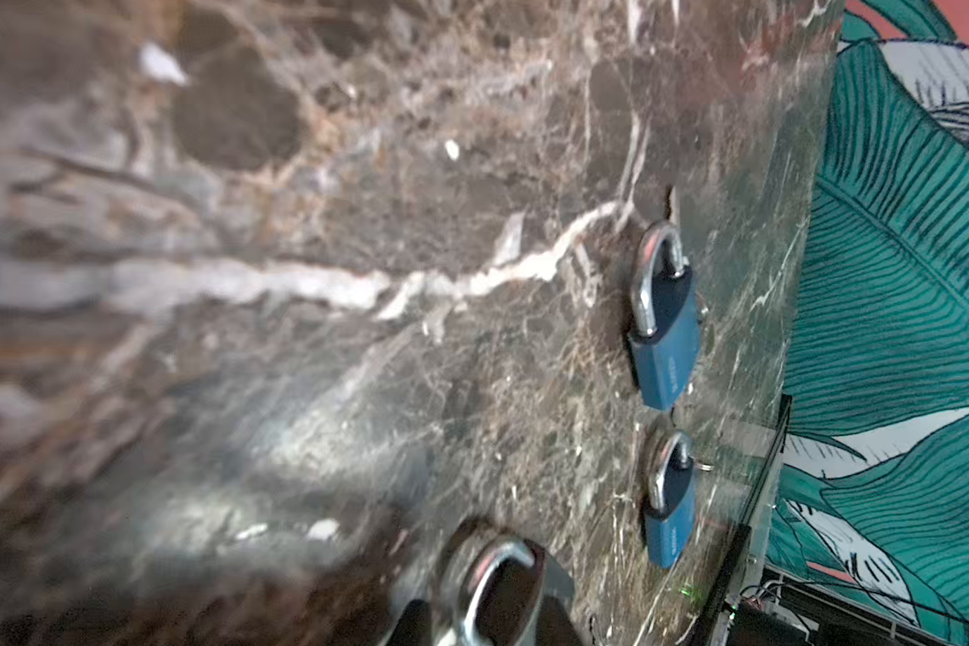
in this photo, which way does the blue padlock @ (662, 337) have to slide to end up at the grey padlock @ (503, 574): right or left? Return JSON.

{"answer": "left"}

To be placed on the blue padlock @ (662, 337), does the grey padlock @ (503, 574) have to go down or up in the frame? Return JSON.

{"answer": "up"}

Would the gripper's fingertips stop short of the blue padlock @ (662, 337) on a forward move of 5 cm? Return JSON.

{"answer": true}

